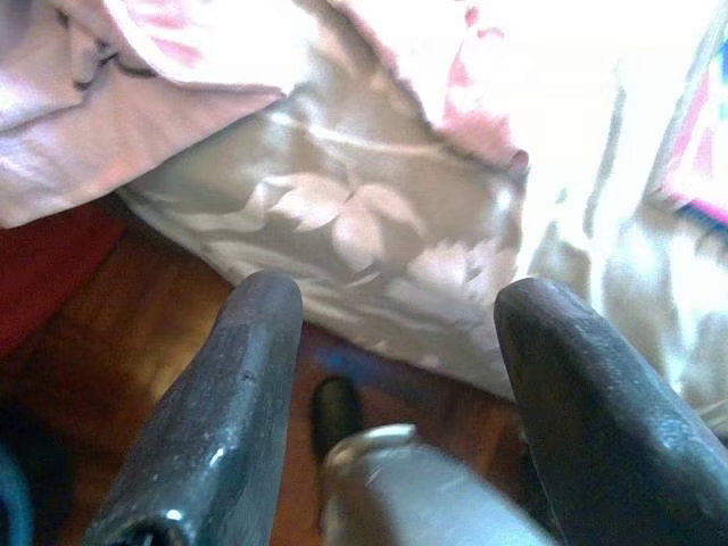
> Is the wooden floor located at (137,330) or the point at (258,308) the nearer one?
The point at (258,308).
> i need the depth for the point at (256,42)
~225 millimetres.
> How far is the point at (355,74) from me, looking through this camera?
~241 millimetres.
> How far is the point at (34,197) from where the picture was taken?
~245 millimetres.
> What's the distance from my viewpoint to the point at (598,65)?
~240 millimetres.
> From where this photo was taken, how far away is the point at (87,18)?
~208 millimetres.
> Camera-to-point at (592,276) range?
~262 millimetres.
